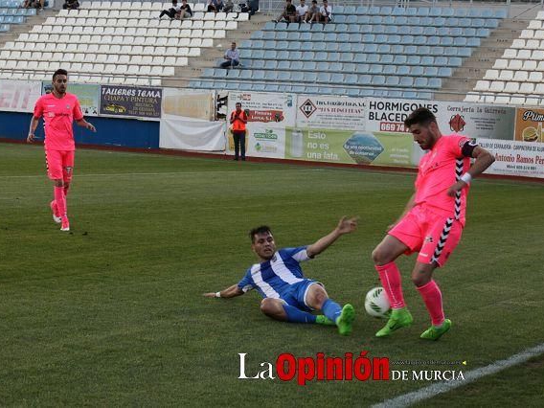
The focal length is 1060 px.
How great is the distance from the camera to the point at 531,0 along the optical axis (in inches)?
1549

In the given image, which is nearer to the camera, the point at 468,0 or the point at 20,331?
the point at 20,331

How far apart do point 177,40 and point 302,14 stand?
5362mm

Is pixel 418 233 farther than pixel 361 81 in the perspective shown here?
No

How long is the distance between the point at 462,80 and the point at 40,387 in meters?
31.0

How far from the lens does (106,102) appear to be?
124ft

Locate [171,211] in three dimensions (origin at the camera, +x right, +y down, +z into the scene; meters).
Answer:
(-1.62, 0.12, 17.17)

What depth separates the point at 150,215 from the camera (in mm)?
16283

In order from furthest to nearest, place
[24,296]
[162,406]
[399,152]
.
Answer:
[399,152]
[24,296]
[162,406]

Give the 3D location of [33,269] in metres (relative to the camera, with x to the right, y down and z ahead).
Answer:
(-2.44, 0.67, 10.82)

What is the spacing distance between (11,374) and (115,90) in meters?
31.4

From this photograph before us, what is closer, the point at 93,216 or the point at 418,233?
the point at 418,233

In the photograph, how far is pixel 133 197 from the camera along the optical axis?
19164 mm

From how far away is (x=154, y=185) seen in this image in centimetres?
2220

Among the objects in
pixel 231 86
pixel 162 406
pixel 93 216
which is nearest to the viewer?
pixel 162 406

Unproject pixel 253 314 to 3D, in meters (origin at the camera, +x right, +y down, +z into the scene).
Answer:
(-0.16, 0.94, 8.95)

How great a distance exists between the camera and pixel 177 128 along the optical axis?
118 ft

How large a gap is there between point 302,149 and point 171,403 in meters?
27.7

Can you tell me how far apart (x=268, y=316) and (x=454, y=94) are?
27147 millimetres

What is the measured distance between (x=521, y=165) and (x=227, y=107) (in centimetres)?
1023

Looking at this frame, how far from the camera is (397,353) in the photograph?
7.62m

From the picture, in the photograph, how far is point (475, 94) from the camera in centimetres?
3453

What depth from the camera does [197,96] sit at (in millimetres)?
35680
